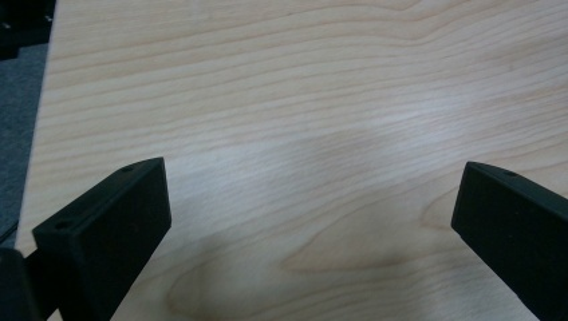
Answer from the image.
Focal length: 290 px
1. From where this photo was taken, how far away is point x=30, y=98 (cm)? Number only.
84.6
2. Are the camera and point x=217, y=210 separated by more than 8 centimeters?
yes
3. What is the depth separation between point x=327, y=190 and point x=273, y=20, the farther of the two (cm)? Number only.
4.7
